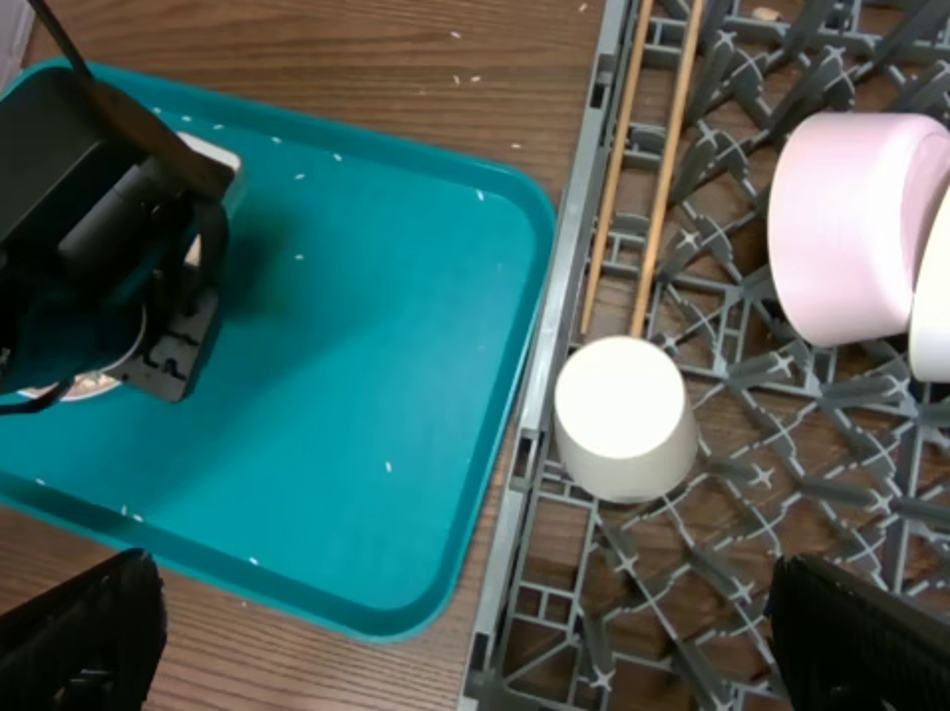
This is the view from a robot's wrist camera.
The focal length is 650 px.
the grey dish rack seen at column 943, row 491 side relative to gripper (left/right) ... right
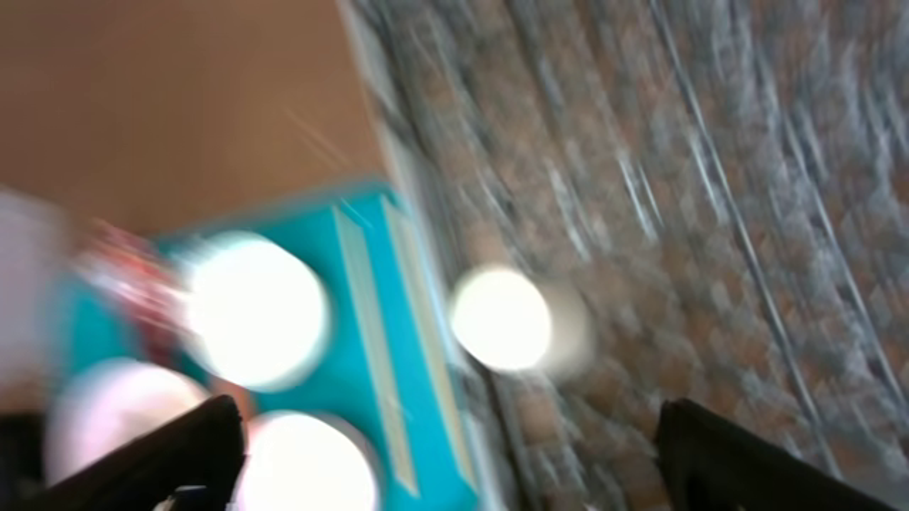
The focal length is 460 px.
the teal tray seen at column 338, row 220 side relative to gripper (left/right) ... left
